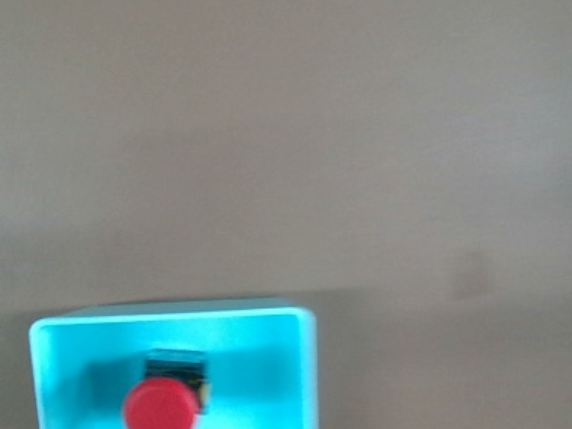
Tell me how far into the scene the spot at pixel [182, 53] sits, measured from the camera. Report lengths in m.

~0.370 m

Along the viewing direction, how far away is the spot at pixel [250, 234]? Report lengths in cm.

~37.8 cm

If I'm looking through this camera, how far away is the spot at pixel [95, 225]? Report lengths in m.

~0.372 m

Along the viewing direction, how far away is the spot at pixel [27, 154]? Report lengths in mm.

~367 mm

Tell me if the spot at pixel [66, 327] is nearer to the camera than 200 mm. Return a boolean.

false

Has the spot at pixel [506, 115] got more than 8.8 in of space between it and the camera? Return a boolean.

true

